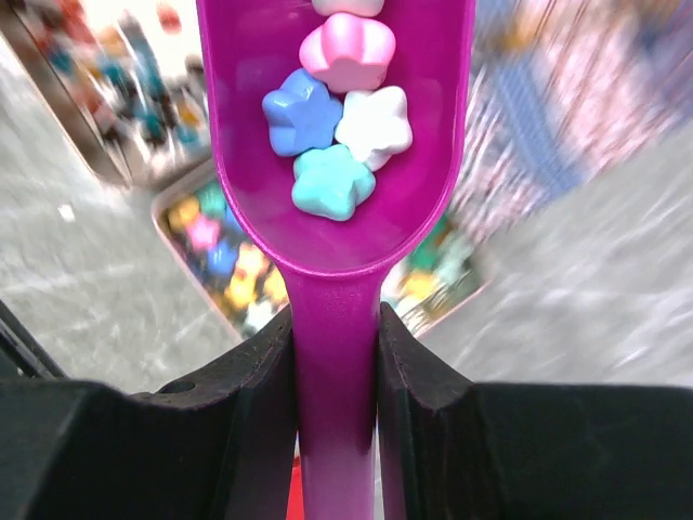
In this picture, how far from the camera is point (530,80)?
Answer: 0.336 m
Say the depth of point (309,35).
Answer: 0.105 m
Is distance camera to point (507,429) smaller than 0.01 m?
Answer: no
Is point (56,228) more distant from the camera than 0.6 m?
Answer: no
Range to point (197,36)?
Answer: 0.285 m
